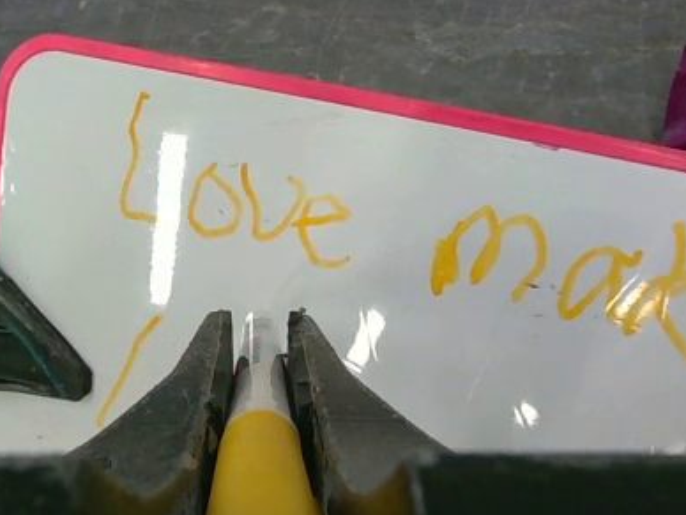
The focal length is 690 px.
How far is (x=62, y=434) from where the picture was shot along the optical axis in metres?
0.260

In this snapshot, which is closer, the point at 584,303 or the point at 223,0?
the point at 584,303

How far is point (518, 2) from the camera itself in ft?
1.571

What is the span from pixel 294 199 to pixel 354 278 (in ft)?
0.107

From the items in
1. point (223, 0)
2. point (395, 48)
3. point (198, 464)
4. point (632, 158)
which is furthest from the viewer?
point (223, 0)

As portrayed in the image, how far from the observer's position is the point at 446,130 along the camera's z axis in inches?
8.40

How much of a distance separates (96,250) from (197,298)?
0.140 feet

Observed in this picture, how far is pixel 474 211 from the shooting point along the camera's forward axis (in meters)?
0.215

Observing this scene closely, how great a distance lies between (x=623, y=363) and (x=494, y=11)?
333 mm

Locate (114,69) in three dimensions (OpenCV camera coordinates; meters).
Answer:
(-0.079, -0.065, 0.232)

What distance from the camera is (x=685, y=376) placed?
0.687ft

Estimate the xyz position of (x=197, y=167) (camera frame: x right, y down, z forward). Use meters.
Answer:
(-0.050, -0.031, 0.232)

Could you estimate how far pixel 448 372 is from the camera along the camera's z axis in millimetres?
224

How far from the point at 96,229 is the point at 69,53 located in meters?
0.063

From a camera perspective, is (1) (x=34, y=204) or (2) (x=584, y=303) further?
(1) (x=34, y=204)

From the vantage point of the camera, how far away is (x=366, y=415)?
0.308 ft

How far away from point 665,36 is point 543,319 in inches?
12.30

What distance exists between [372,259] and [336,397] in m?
0.127

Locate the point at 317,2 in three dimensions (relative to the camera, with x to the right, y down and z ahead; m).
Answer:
(-0.020, -0.189, 0.511)

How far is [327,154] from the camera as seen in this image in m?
0.222

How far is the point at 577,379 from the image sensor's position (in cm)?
21.6

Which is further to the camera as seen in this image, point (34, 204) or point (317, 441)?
point (34, 204)

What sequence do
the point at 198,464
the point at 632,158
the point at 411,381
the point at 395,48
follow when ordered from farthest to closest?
1. the point at 395,48
2. the point at 411,381
3. the point at 632,158
4. the point at 198,464
